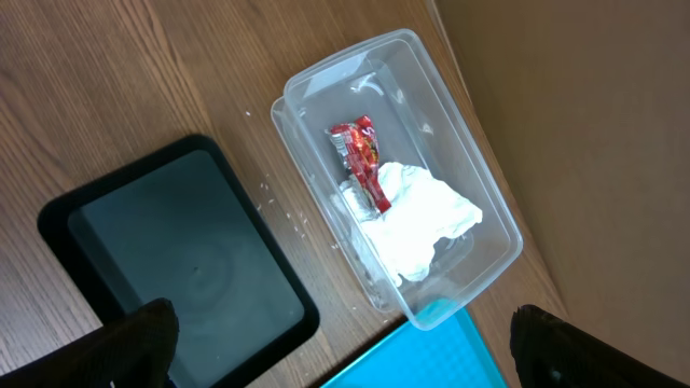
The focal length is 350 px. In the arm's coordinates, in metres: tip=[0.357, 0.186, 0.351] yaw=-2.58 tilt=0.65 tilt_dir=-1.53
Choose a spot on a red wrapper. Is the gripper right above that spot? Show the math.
Red wrapper: pixel (353, 135)
Going straight down, the gripper lands at: (240, 247)
Offset right in the picture ≈ 0.138 m
Offset up in the picture ≈ 0.150 m
Picture right, in the arm's axes = (cos(yaw), sin(yaw)) = (cos(-2.58), sin(-2.58)) = (-0.846, -0.533)
Picture up, in the arm's axes = (-sin(yaw), cos(yaw)) = (0.533, -0.846)
Move = offset right × picture right + offset up × picture up = 0.138 × (-0.846, -0.533) + 0.150 × (0.533, -0.846) = (-0.037, -0.200) m
Goal = tip + move = (0.357, 0.186) + (-0.037, -0.200) = (0.320, -0.014) m
Distance to move = √((-0.037)² + (-0.200)²) = 0.203 m
Lined up (within 0.02 m)? 0.203 ≥ 0.02, so no
